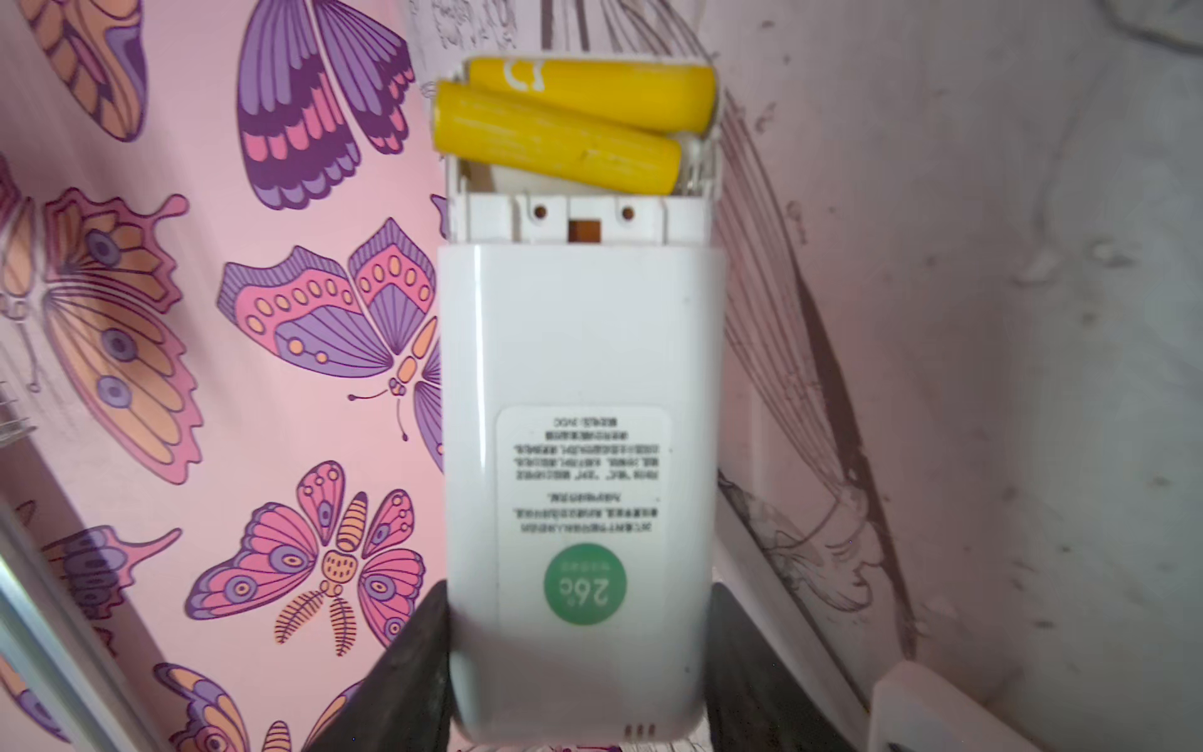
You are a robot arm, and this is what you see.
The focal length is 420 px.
- Give the 3D coordinates of the round green sticker relative to the camera origin, in mm, with the axis convention x forward, y left, z up.
= (80, -1, -39)
- Could you estimate the x, y, z coordinates of the remote control relative to the camera? I'd like them in mm, and the axes are x forward, y left, z up.
= (76, 1, 1)
